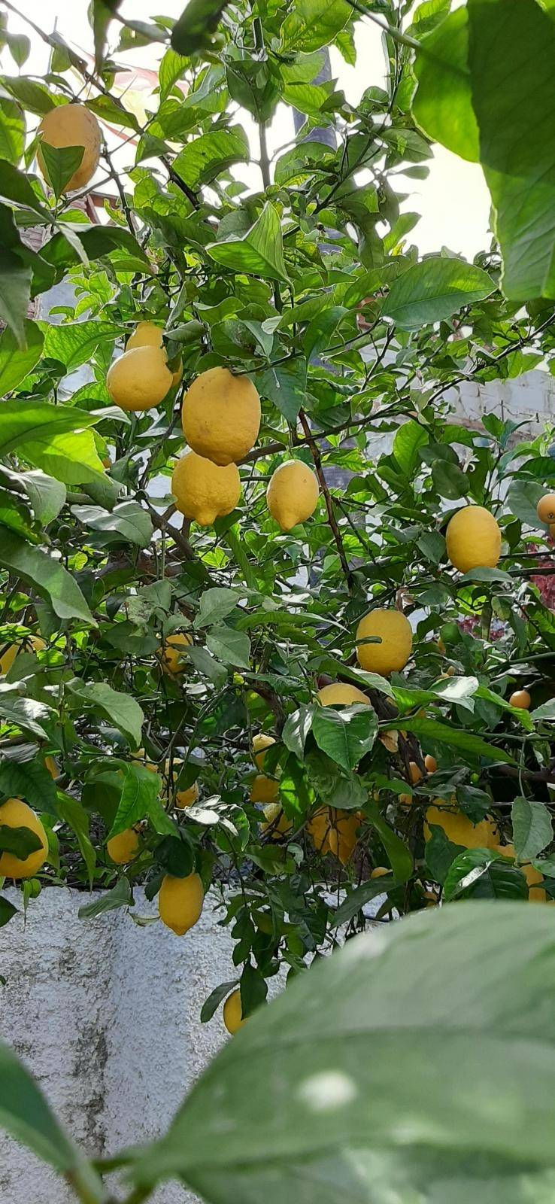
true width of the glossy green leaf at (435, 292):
51 millimetres
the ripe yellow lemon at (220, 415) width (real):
66 millimetres
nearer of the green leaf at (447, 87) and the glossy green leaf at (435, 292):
The green leaf
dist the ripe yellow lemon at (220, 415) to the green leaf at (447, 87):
499 millimetres
